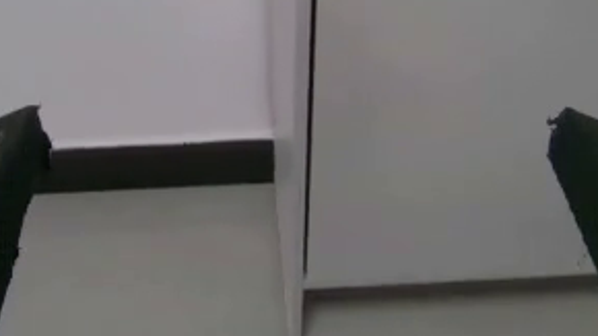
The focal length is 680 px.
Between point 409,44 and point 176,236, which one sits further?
point 176,236

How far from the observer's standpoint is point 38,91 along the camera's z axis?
0.628 metres

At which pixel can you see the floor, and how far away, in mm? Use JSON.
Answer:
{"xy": [124, 332], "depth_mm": 606}

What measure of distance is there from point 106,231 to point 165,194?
7.5 cm

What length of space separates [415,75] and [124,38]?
325mm

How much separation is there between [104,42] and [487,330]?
0.433 meters

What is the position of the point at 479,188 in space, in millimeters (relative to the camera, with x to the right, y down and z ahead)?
(116, 13, 449)

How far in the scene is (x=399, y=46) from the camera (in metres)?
0.363

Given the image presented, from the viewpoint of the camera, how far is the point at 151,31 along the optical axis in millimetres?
602

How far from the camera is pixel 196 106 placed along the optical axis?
66.2 centimetres

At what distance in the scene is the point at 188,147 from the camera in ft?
2.246

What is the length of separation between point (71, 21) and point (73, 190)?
198 millimetres

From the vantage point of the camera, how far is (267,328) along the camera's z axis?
614mm

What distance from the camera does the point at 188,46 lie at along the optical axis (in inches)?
24.25

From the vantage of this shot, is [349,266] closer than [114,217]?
Yes

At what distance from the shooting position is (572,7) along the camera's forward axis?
1.185 feet

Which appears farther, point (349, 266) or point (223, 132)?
point (223, 132)

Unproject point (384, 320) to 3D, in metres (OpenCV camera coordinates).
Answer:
(0.074, 0.136, 0.606)
